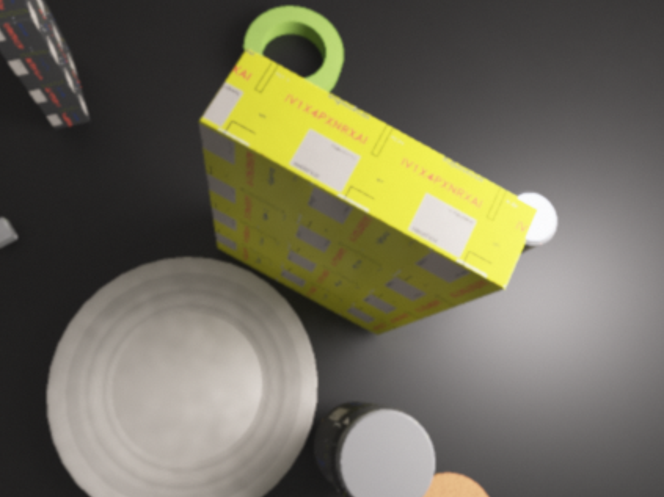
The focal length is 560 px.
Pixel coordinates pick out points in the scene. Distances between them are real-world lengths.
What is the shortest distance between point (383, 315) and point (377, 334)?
9.6cm

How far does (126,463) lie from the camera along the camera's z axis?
53.2 cm

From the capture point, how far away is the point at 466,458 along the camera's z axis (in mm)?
596

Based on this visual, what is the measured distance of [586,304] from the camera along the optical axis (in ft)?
2.170

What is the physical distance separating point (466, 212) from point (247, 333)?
32.6 cm

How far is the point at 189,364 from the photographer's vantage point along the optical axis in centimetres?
56.8

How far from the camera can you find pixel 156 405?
554 mm

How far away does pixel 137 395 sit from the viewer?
55.3cm

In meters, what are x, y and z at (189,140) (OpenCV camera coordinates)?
(-0.162, -0.122, 0.631)

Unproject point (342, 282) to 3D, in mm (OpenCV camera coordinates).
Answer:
(9, 30, 482)

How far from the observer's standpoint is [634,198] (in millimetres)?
707

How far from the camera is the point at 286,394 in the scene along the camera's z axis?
569 mm

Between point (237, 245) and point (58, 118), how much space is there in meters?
0.244

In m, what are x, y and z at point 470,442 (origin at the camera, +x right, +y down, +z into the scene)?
(0.148, 0.210, 0.600)

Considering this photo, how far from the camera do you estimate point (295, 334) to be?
57.6 cm
